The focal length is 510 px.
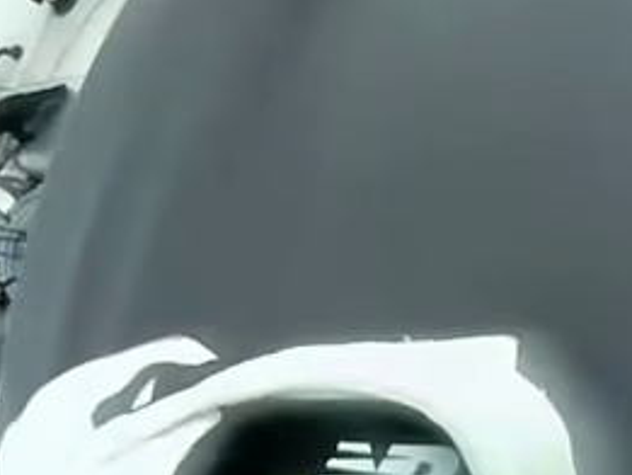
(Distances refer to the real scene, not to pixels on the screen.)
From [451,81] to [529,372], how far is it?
0.141m

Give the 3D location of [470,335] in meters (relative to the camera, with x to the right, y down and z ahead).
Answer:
(0.063, 0.040, 0.201)

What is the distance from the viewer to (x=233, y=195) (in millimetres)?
263

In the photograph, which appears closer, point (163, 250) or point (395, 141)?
point (395, 141)

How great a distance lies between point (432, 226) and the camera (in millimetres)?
219

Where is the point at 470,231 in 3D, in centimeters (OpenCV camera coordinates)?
(6.6, -0.3, 21.2)

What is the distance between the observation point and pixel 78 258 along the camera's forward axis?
29.8 centimetres

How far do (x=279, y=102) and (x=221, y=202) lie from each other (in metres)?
0.059

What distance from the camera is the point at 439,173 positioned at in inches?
8.85

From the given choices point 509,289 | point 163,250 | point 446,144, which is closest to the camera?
point 509,289

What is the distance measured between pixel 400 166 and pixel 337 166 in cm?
3.1

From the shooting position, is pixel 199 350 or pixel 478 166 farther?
pixel 199 350

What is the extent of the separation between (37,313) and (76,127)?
12.6 cm

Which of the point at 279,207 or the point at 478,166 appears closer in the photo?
the point at 478,166

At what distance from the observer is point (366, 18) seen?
10.44 inches

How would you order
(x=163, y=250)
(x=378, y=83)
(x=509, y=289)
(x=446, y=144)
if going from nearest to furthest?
1. (x=509, y=289)
2. (x=446, y=144)
3. (x=378, y=83)
4. (x=163, y=250)

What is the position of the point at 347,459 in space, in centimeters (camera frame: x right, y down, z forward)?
(0.8, 7.7, 16.8)

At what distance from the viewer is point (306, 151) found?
0.831ft

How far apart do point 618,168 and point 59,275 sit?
0.322 m

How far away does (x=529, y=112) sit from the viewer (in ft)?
0.712

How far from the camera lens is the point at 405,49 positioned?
0.250 meters

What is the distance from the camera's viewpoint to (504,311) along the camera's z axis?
198mm

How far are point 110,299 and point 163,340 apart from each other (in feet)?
0.161
